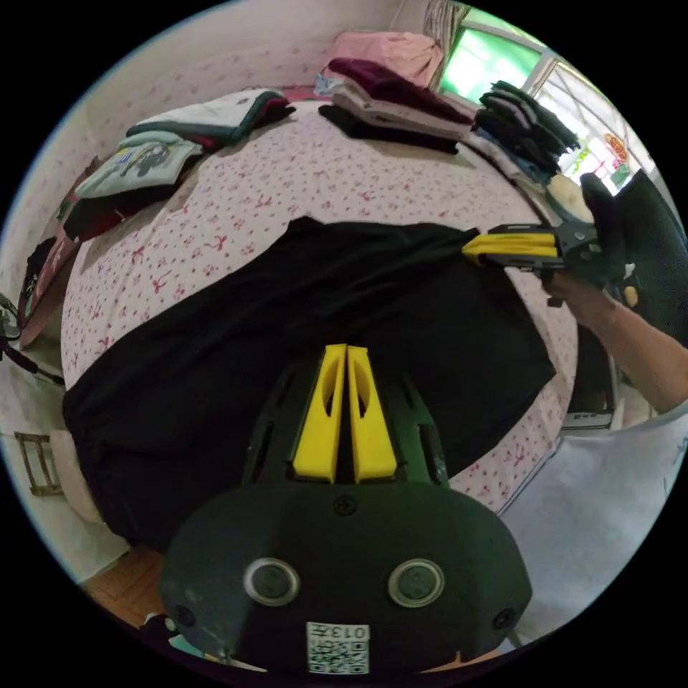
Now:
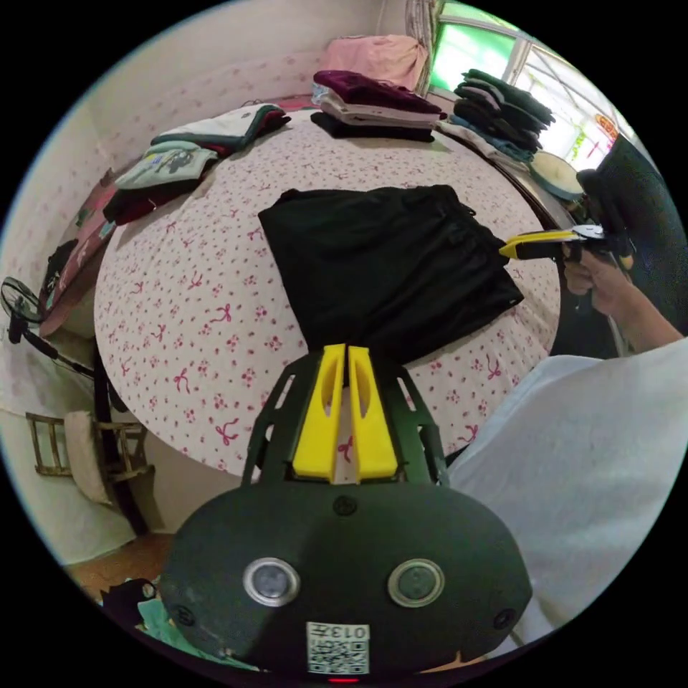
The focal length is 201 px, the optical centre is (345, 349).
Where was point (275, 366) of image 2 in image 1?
hidden
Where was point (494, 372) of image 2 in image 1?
[518, 458]
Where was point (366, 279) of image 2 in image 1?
[416, 383]
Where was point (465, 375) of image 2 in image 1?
[495, 470]
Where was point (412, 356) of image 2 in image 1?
[456, 469]
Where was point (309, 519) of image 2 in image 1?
on the gripper
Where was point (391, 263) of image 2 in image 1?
[444, 354]
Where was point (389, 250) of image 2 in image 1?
[441, 333]
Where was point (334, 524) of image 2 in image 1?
on the gripper
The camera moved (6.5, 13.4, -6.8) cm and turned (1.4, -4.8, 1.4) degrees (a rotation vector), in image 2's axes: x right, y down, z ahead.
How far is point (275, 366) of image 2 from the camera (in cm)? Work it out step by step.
In image 1: hidden, so can't triangulate
Estimated depth ≈ 24.4 cm
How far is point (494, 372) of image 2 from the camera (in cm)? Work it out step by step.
In image 1: (518, 458)
Lens distortion: too large to triangulate
Estimated depth ≈ 25.6 cm
